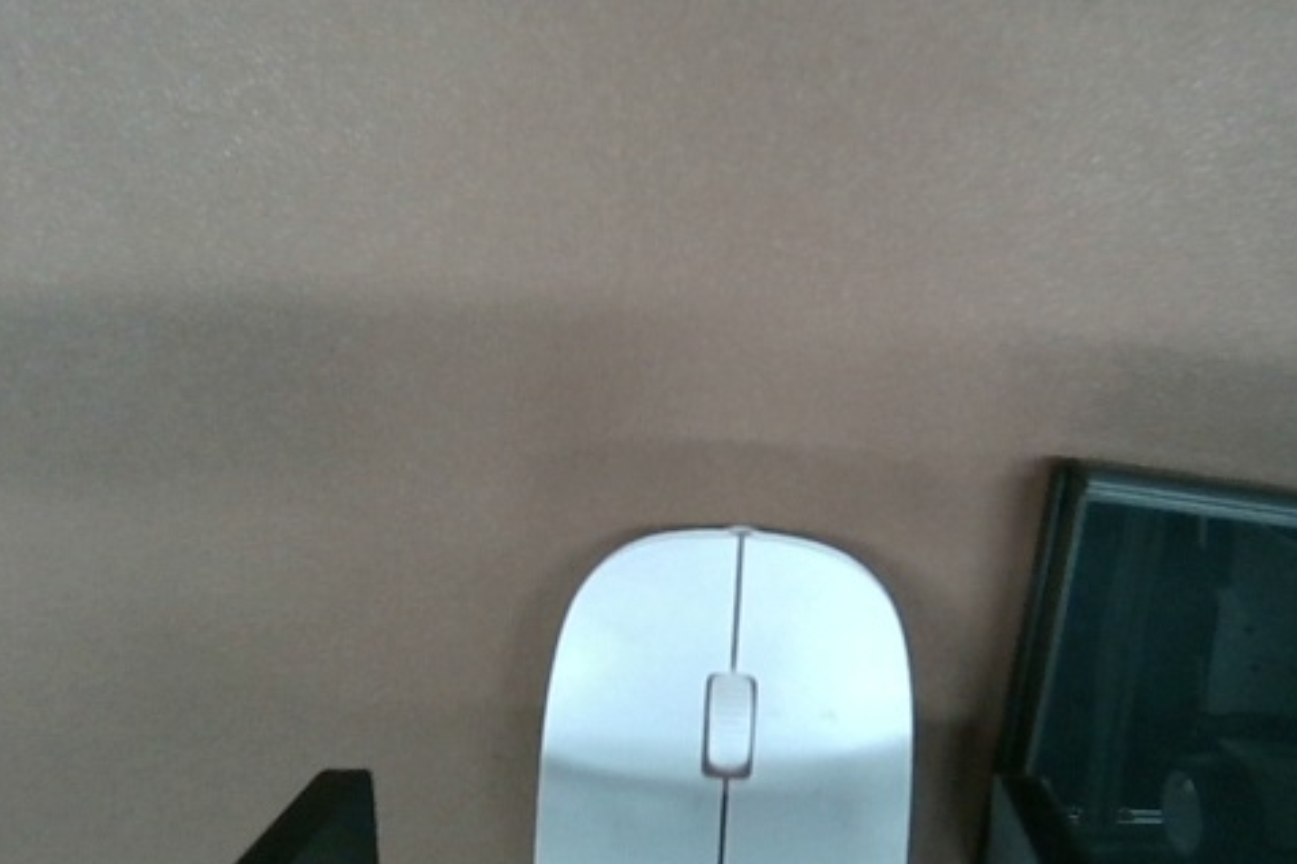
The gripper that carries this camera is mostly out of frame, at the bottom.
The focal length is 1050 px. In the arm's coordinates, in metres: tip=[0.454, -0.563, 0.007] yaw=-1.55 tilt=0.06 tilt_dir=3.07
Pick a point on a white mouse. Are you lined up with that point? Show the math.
White mouse: at (729, 786)
Going straight down, the gripper lands at: (684, 841)
Gap right in the picture ~ 0.007 m
Gap up in the picture ~ 0.015 m
Picture right, in the arm's axes = (cos(yaw), sin(yaw)) = (cos(-1.55), sin(-1.55)) = (0.021, -1.000)
Picture up, in the arm's axes = (-sin(yaw), cos(yaw)) = (1.000, 0.021)
Move = gap right * picture right + gap up * picture up = 0.007 * (0.021, -1.000) + 0.015 * (1.000, 0.021) = (0.015, -0.007) m
Goal = tip + move = (0.454, -0.563) + (0.015, -0.007) = (0.469, -0.570) m
Distance to move = sqrt(0.015**2 + (-0.007)**2) = 0.017 m
Lined up (within 0.02 m)? 0.017 < 0.02, so yes
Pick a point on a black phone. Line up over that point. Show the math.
Black phone: at (1284, 702)
Going straight down, the gripper lands at: (684, 841)
Gap right in the picture ~ 0.091 m
Gap up in the picture ~ 0.023 m
Picture right, in the arm's axes = (cos(yaw), sin(yaw)) = (cos(-1.55), sin(-1.55)) = (0.021, -1.000)
Picture up, in the arm's axes = (-sin(yaw), cos(yaw)) = (1.000, 0.021)
Move = gap right * picture right + gap up * picture up = 0.091 * (0.021, -1.000) + 0.023 * (1.000, 0.021) = (0.025, -0.091) m
Goal = tip + move = (0.454, -0.563) + (0.025, -0.091) = (0.479, -0.654) m
Distance to move = sqrt(0.025**2 + (-0.091)**2) = 0.094 m
Already lined up (within 0.02 m)? 0.094 >= 0.02, so no
